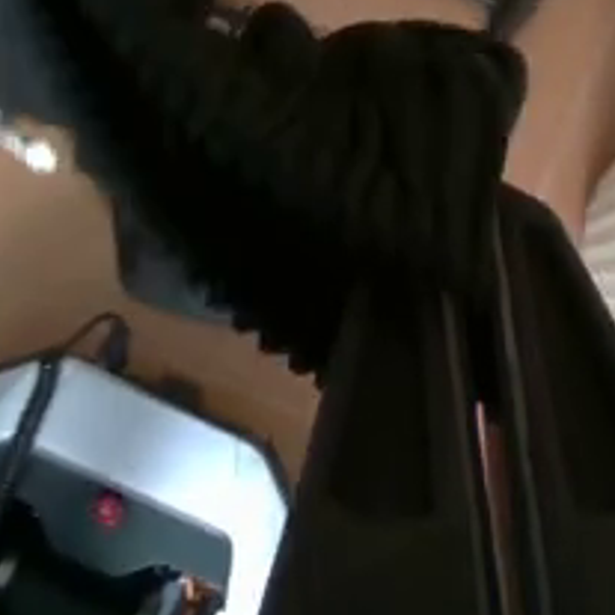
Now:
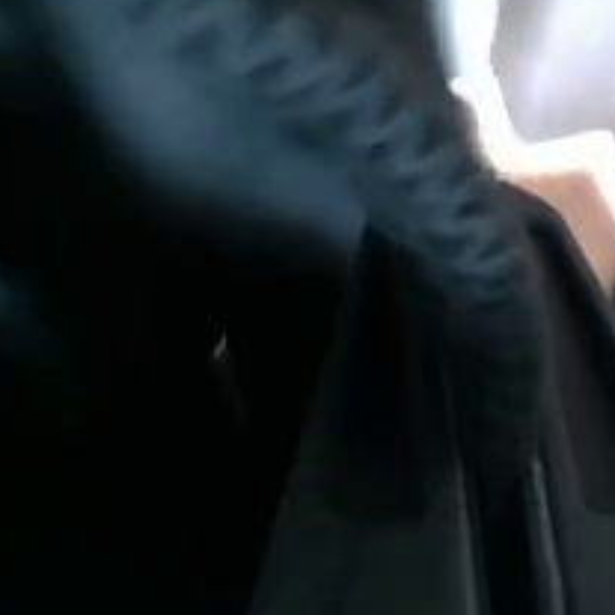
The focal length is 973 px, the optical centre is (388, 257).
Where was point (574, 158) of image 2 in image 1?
out of view
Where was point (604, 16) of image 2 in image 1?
out of view
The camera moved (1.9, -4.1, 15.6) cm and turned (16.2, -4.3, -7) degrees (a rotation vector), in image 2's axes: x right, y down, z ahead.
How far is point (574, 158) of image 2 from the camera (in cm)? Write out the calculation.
In image 1: out of view, so can't triangulate
Estimated depth ≈ 124.2 cm
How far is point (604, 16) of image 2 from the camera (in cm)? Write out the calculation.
In image 1: out of view, so can't triangulate
Estimated depth ≈ 96.3 cm
